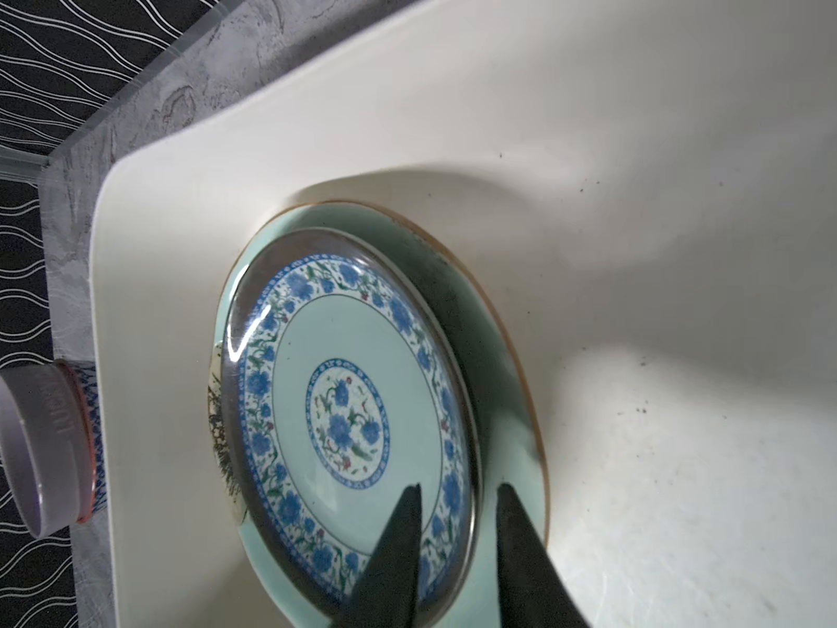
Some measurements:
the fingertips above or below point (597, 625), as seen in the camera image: above
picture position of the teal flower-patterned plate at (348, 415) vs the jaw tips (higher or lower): higher
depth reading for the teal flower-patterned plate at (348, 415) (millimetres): 154
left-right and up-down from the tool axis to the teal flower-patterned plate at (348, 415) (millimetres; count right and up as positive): -47, -22
